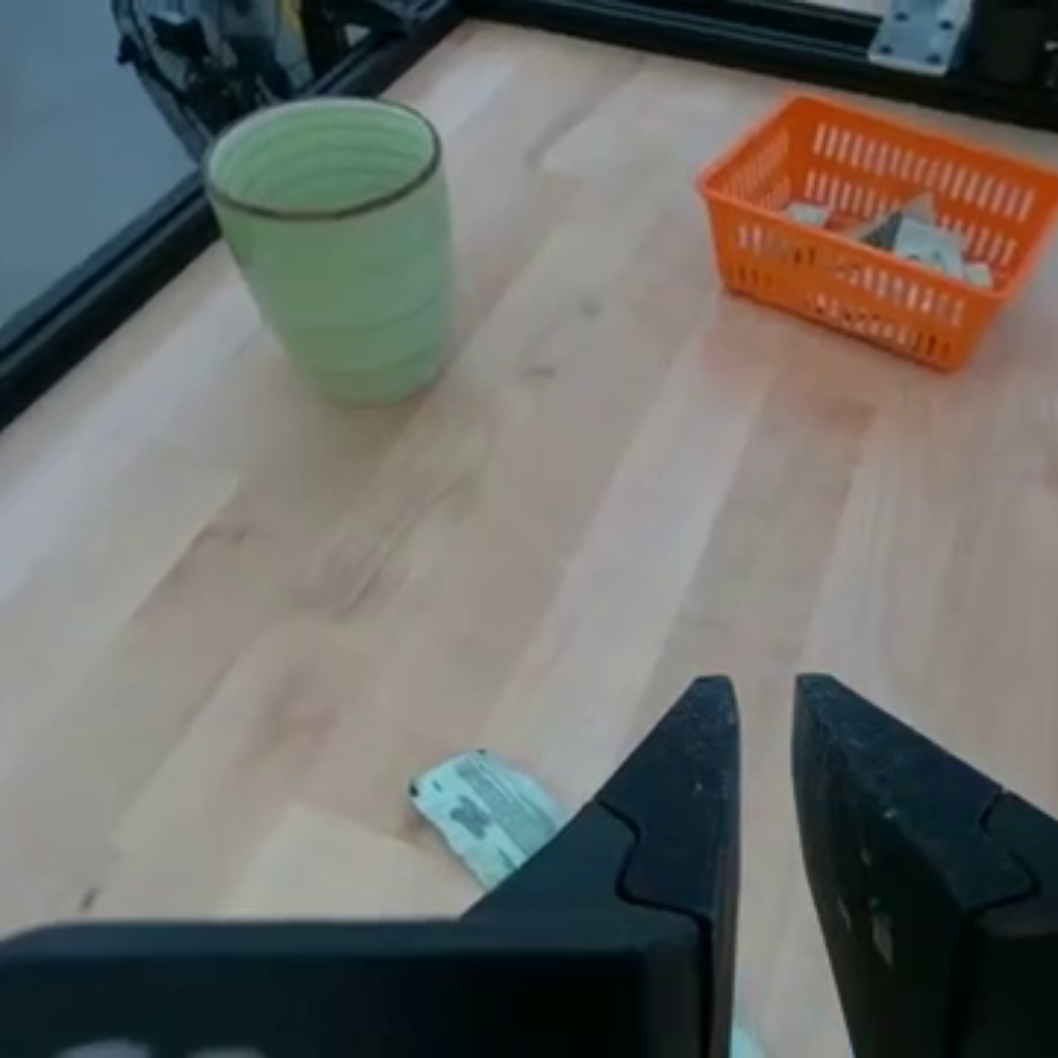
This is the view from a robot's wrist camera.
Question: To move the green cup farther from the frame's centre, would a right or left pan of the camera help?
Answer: Right.

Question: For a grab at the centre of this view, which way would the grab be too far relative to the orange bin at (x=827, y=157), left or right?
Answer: Left.

